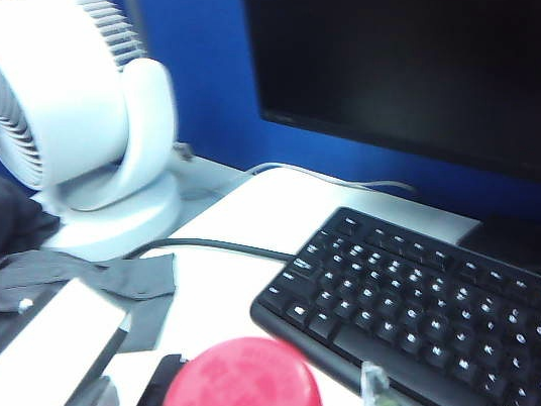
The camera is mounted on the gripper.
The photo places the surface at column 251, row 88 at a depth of 0.62 metres.
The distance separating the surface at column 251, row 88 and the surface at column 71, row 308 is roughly 0.51 metres.
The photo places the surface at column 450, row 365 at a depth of 0.31 metres.
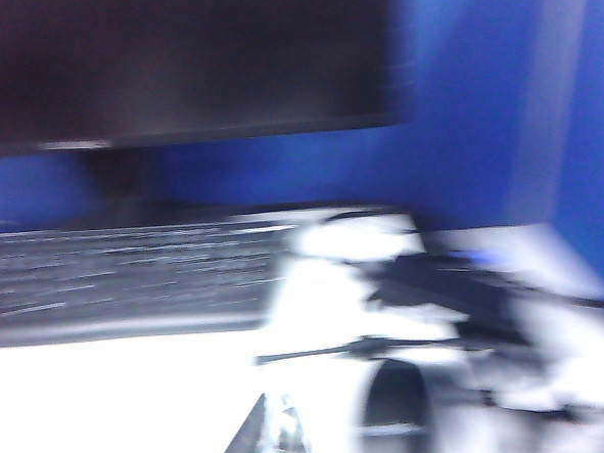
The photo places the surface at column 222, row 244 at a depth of 0.49 metres.
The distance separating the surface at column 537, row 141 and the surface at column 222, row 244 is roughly 0.43 metres.
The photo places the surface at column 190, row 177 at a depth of 0.64 metres.
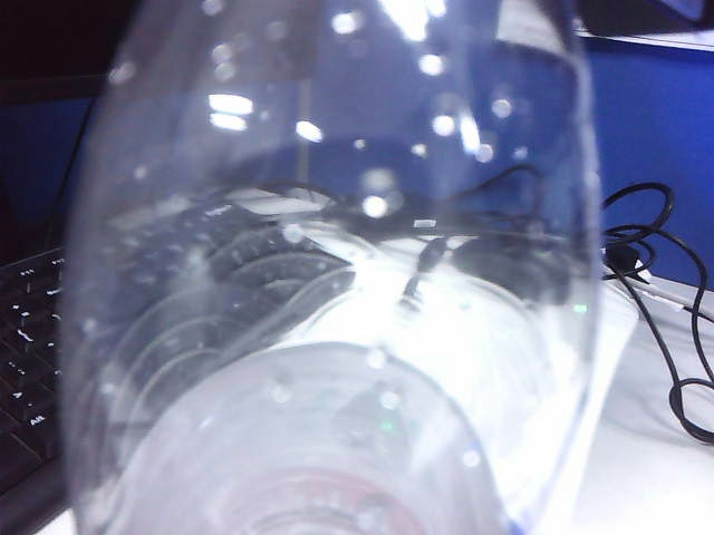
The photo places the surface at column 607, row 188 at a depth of 0.56 metres.
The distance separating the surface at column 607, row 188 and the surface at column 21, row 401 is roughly 0.55 metres.
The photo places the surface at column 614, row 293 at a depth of 0.44 metres.
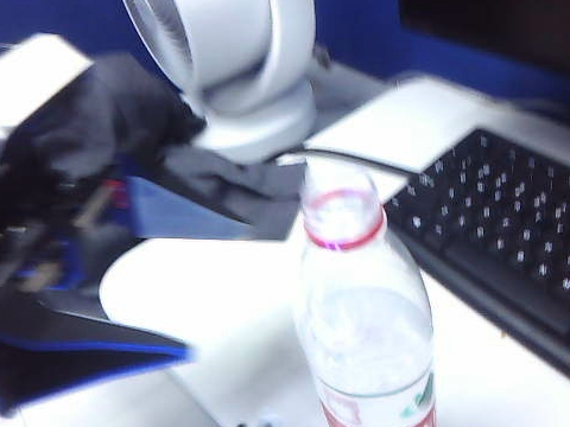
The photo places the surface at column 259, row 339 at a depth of 0.43 metres.
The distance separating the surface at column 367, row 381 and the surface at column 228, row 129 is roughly 0.48 metres.
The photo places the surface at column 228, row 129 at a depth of 0.66 metres.
